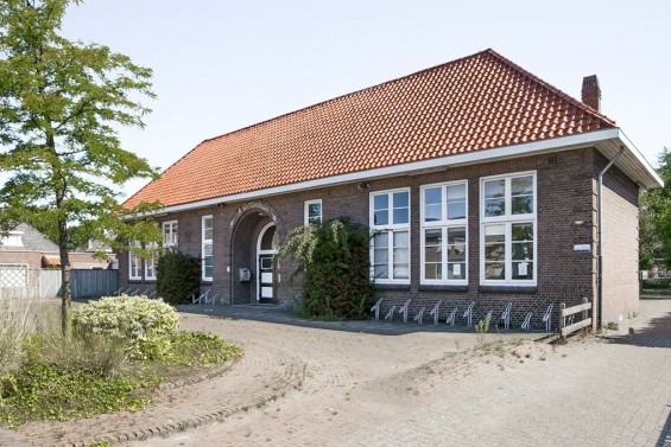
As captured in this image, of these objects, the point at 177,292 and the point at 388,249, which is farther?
the point at 177,292

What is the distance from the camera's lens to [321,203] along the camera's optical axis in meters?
17.3

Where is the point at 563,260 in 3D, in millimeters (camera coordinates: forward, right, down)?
(12458, 5405, 886)

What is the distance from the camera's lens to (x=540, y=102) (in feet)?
46.1

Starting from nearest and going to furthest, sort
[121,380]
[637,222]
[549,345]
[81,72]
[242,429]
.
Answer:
[242,429] → [121,380] → [81,72] → [549,345] → [637,222]

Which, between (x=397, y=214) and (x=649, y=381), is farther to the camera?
(x=397, y=214)

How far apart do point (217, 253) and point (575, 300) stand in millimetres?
13554

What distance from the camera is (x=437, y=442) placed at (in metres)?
5.12

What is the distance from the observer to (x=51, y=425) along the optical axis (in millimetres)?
5348

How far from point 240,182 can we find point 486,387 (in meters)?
14.8

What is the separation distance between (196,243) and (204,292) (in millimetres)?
2160

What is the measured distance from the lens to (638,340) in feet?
38.6

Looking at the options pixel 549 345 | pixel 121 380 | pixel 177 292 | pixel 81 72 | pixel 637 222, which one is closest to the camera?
pixel 121 380

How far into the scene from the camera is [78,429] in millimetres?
5217

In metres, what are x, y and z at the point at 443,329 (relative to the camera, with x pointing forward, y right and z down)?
(12.97, 2.70, 2.65)

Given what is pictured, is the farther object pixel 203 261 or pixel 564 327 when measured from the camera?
pixel 203 261

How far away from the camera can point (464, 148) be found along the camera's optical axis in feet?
44.8

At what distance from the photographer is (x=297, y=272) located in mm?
16281

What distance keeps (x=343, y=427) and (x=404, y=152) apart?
10726mm

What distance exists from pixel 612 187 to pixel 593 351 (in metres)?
6.03

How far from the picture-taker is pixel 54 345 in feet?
22.4

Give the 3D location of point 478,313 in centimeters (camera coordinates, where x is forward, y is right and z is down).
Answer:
(1341, 367, 234)

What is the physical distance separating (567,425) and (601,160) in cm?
914
